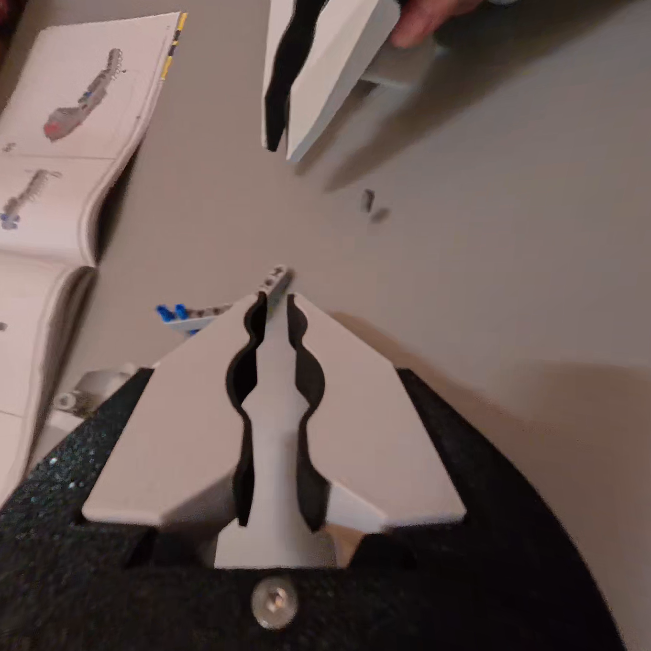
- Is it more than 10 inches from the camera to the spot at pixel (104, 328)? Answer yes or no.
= no
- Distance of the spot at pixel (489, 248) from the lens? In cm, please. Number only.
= 18.5
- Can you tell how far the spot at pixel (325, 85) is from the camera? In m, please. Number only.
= 0.153
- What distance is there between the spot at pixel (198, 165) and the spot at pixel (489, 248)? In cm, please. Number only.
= 16.4
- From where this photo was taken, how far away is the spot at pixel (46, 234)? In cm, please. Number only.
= 20.8
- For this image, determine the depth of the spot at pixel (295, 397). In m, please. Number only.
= 0.176
